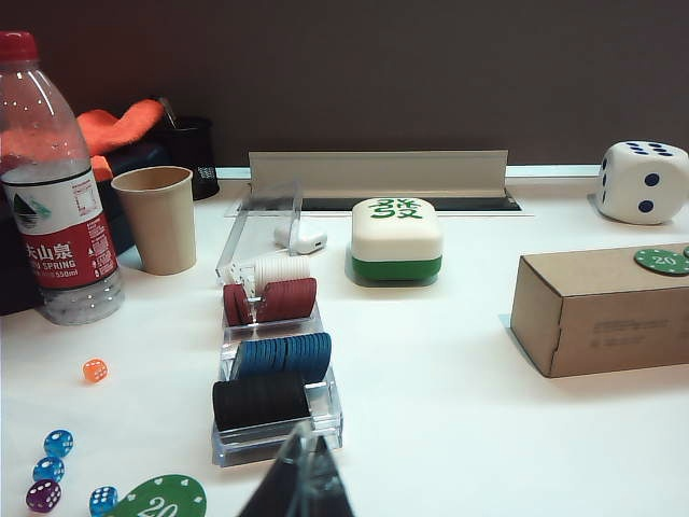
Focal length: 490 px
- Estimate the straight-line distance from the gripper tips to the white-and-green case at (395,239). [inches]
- approximately 14.0 in
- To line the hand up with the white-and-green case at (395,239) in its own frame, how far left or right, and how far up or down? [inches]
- 1.7 in to the right, 4.7 in down
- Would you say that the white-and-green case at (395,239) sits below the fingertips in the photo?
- no
